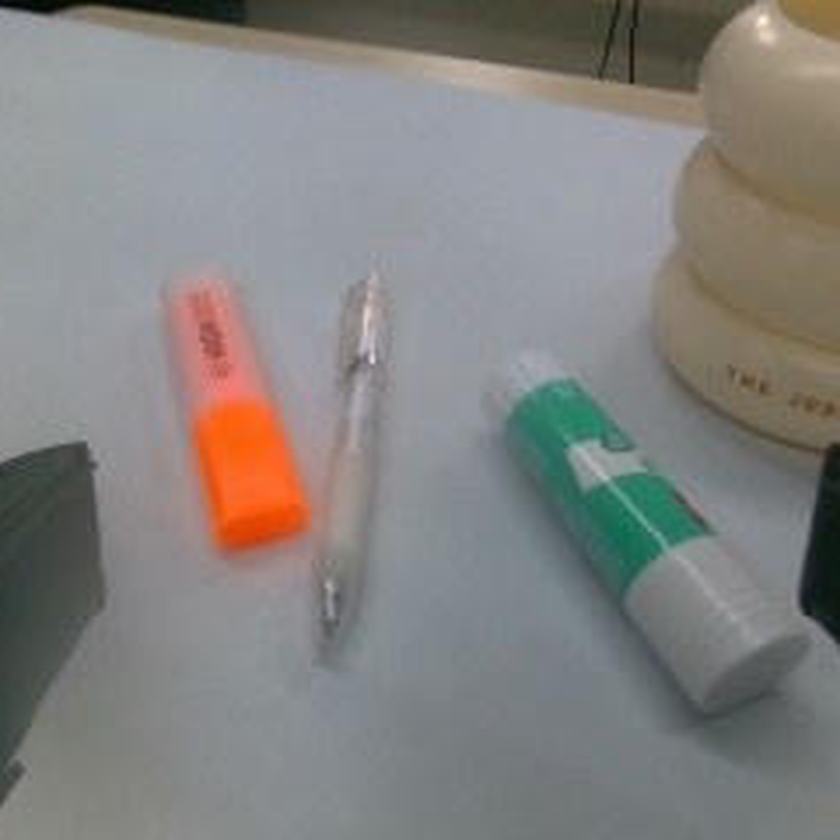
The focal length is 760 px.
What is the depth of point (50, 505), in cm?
7.9
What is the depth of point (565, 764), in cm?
14.9
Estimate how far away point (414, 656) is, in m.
0.17
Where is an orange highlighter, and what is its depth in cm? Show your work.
Location: (250, 474)
Edges: (189, 418), (267, 398)
Size in pixels = √((267 - 189)² + (418 - 398)²) = 81 px
True size ≈ 2.2 cm
Depth = focal length · true size / size in pixels = 760 · 2.2 / 81 = 20.6 cm
